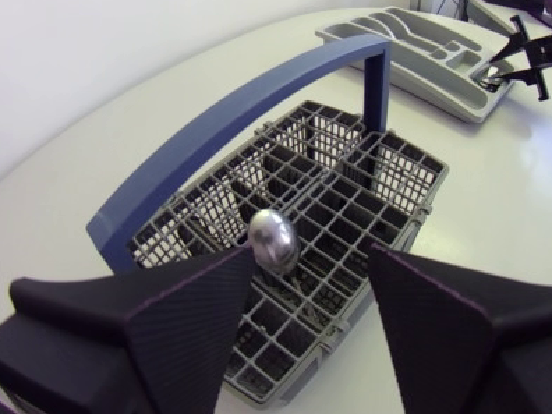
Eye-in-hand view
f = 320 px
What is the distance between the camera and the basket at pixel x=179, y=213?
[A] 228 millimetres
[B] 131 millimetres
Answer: A
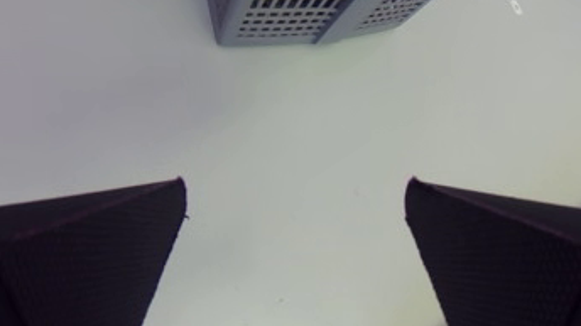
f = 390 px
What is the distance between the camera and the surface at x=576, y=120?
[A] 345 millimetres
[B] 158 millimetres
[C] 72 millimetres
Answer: A
